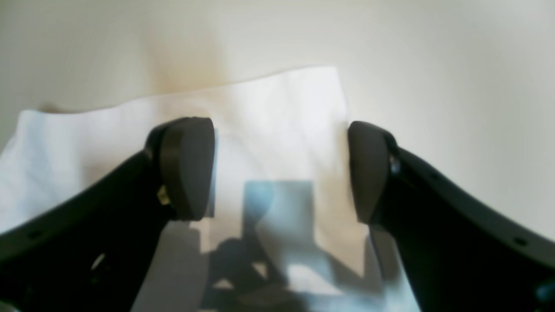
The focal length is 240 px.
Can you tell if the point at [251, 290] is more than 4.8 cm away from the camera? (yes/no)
yes
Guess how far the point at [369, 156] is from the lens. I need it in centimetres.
8.3 cm
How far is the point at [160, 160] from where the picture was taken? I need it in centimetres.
7.4 cm
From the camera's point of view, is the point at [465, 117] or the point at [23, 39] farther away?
the point at [23, 39]
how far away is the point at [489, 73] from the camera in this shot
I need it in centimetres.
11.7 cm
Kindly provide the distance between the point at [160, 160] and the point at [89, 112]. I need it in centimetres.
10.2 cm
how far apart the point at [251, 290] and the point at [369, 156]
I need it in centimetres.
8.8 cm
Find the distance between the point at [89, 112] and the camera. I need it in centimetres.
13.9 cm
